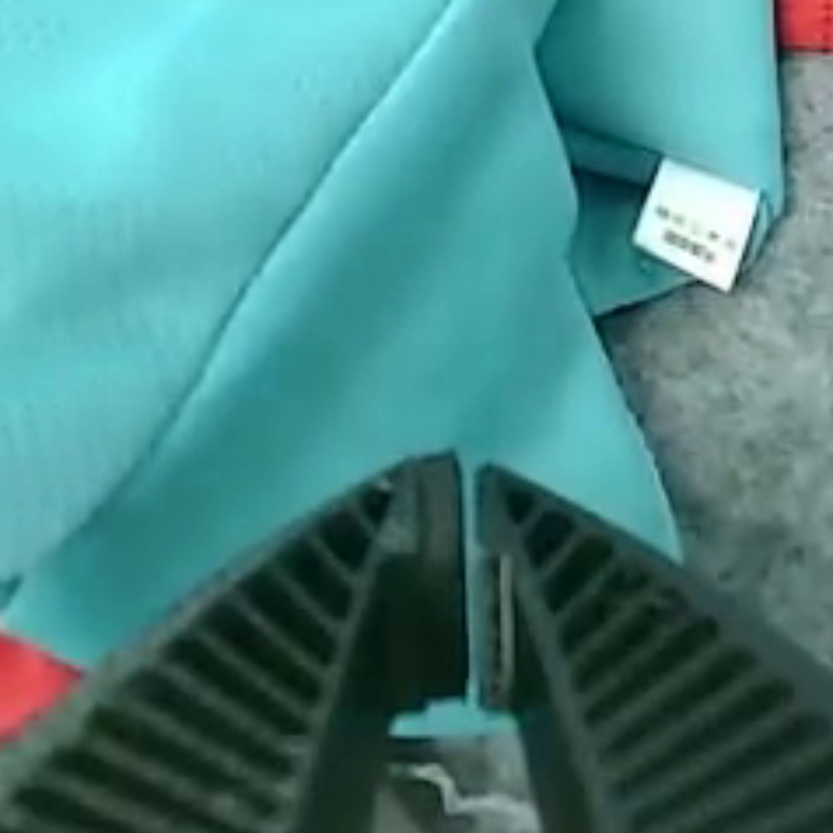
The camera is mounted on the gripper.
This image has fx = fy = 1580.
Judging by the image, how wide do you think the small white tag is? 1.3 centimetres
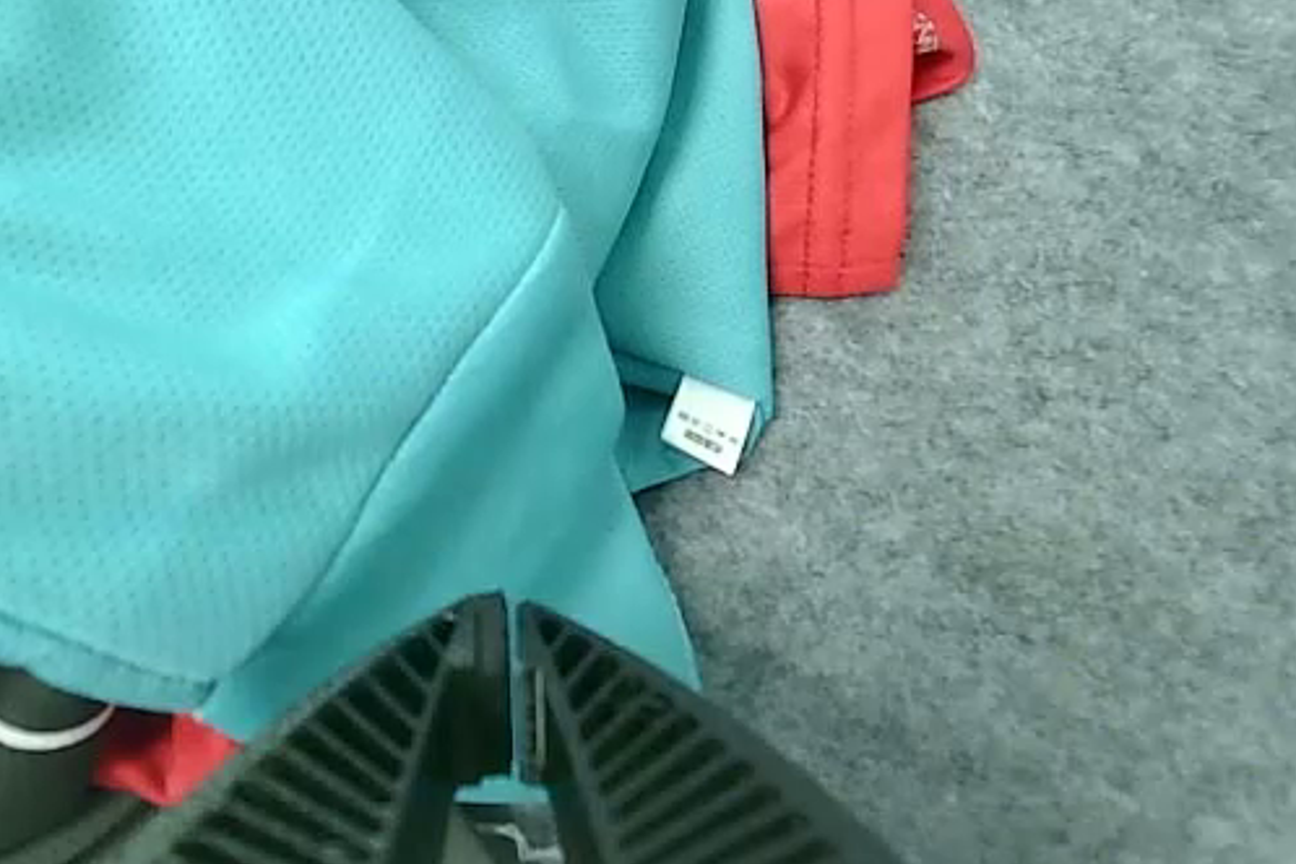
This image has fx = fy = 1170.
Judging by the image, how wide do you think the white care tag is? 1.3 centimetres
